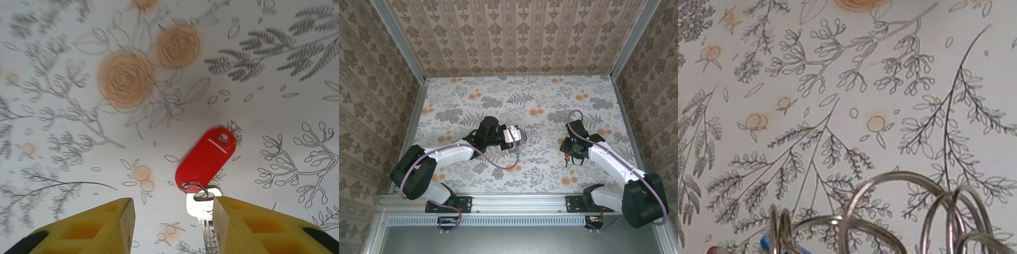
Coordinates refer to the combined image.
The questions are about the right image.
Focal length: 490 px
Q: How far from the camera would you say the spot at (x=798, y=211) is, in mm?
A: About 237 mm.
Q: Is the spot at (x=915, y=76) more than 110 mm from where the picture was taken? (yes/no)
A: Yes.
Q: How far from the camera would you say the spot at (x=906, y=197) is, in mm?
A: About 228 mm.
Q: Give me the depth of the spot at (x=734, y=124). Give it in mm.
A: About 272 mm.
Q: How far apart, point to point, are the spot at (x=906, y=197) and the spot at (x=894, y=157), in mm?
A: About 21 mm.
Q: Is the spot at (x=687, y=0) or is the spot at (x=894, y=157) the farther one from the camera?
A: The spot at (x=687, y=0).
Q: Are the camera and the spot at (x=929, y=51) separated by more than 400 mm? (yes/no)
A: No.
